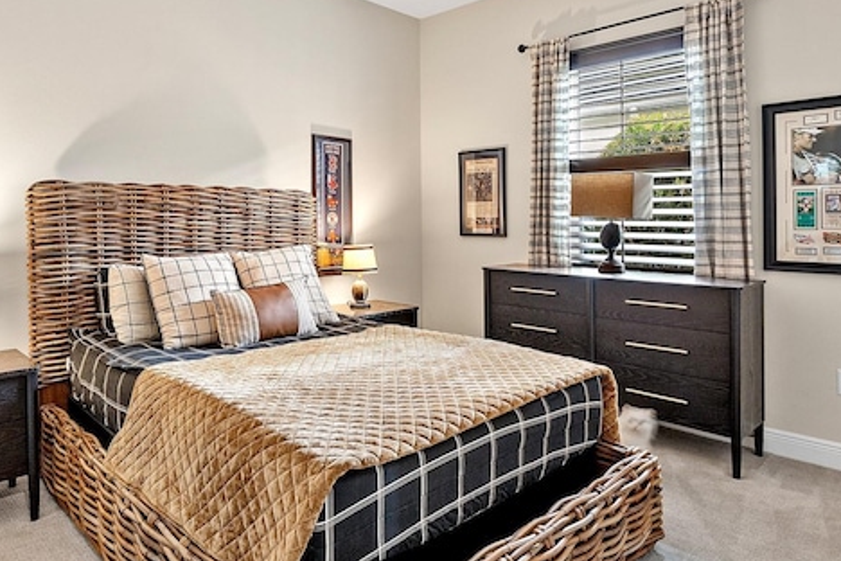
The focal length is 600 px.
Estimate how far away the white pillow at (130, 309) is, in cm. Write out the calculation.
Edge pixels: (119, 263), (140, 344)
True size ≈ 39.9 cm
Size in pixels = √((140 − 119)² + (344 − 263)²) = 84 px
Depth = focal length × true size ÷ size in pixels = 600 × 39.9 ÷ 84 = 285.0 cm
